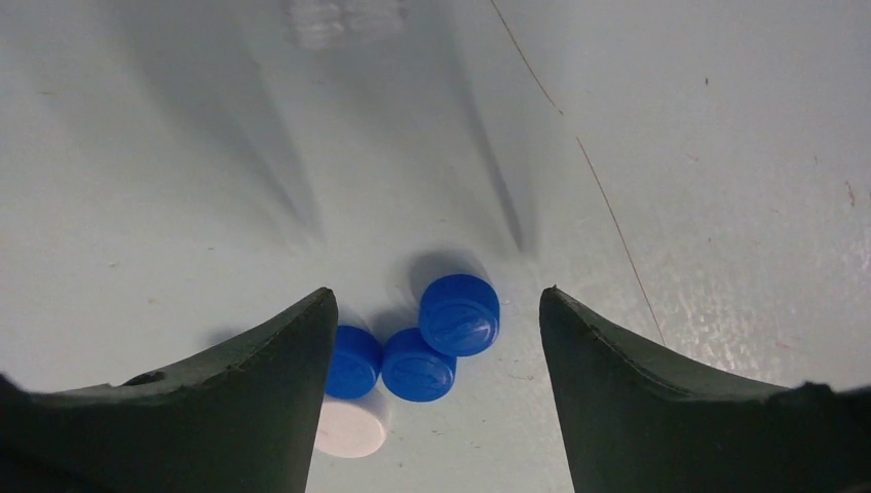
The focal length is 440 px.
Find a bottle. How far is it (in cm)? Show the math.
Pixel: (328, 23)
Opposite edges: (289, 24), (404, 24)
Size in pixels = 404 - 289 = 115 px
Real size ≈ 3.4 cm
Depth = focal length * real size / size in pixels = 440 * 3.4 / 115 = 13.0 cm
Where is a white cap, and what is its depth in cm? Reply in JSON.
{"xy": [354, 420], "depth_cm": 19.1}
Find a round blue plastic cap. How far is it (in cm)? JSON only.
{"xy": [357, 354], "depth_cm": 17.3}
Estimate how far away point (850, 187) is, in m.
0.138
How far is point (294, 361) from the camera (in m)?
0.109
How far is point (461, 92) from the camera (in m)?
0.133
